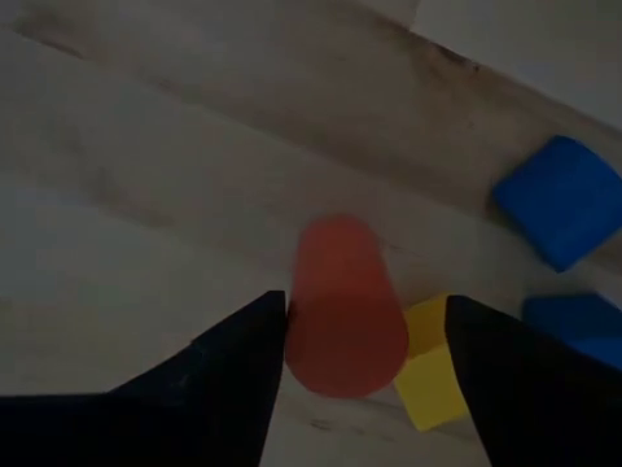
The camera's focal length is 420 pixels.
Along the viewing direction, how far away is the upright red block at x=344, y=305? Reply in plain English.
Looks like 104 millimetres.
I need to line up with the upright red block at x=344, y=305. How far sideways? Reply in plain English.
7 millimetres to the left, more or less.
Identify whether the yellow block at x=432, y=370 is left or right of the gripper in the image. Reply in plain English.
Pretty sure it's right.
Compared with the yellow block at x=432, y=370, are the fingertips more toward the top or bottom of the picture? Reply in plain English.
The fingertips are closer to the top edge than the yellow block at x=432, y=370.
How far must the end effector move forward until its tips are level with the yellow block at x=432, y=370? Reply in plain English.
24 millimetres.
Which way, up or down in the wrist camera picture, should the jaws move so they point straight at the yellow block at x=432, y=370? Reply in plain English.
I'd say down.
